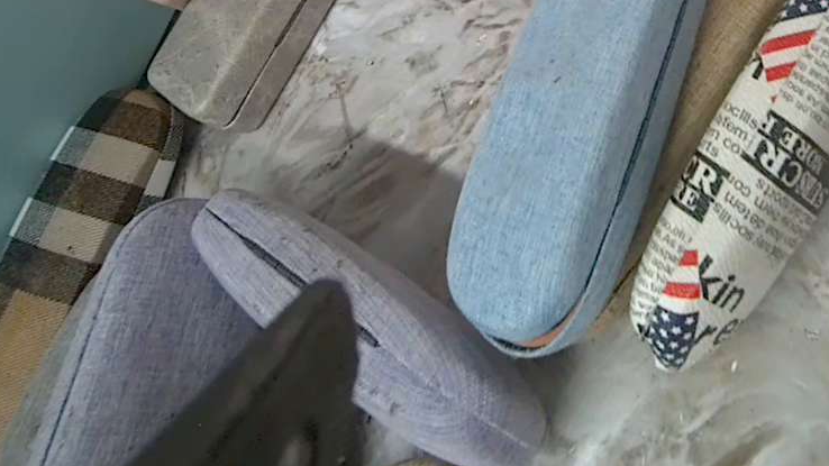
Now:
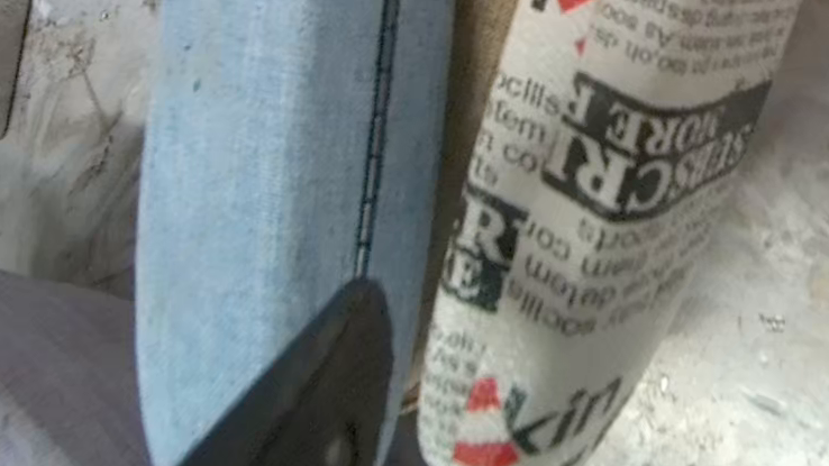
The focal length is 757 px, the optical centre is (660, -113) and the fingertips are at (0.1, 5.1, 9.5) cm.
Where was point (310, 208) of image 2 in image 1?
[613, 150]
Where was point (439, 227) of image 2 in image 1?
[659, 183]
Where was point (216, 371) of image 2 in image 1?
[544, 221]
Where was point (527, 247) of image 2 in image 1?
[727, 188]
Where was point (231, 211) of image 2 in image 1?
[573, 141]
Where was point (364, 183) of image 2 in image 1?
[633, 149]
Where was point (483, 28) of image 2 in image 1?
[687, 102]
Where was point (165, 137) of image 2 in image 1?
[516, 108]
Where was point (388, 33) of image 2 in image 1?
[659, 80]
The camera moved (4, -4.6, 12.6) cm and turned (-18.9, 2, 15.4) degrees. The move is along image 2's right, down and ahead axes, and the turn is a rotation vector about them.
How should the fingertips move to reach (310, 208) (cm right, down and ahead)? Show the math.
Same point in image 1: (613, 150)
Lens distortion: small
With the camera's turn undone = (613, 150) rotated by (18.9, -2, -15.4) degrees = (625, -100)
Parallax in x = 625 − 310 = 315 px
Pixels from centre = 625 − 660 = -35 px
Depth = (focal length × move right − pixels from centre × move ahead) / parallax = (757 × 4 − (-35) × 12.6) / 315 = (3028 − (-441)) / 315 = 3469 / 315 = 11.0 cm
Right of the camera ≈ -5.1 cm
Down from the camera ≈ 4.4 cm
From the fingertips = (right, down, depth) − fingertips = (-5.1, 4.4, 11.0) − (0.1, 5.1, 9.5) = (-5.2, -0.7, 1.5) cm
Is that point where the fingertips would close? no
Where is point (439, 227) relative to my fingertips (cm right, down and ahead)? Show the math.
Same point in image 1: (659, 183)
Lens distortion: small
With the camera's turn undone = (659, 183) rotated by (18.9, -2, -15.4) degrees = (675, -84)
Parallax in y = -84 − 227 = -311 px
Pixels from centre = -84 − (-113) = 29 px
Depth = (focal length × move down − pixels from centre × move ahead) / parallax = (757 × (-4.6) − 29 × 12.6) / (-311) = (-3482.2 − 365.4) / (-311) = -3847.6 / (-311) = 12.4 cm
Right of the camera ≈ -3.6 cm
Down from the camera ≈ 5.2 cm
From the fingertips = (right, down, depth) − fingertips = (-3.6, 5.2, 12.4) − (0.1, 5.1, 9.5) = (-3.7, 0.1, 2.9) cm
Is that point where the fingertips would close? no
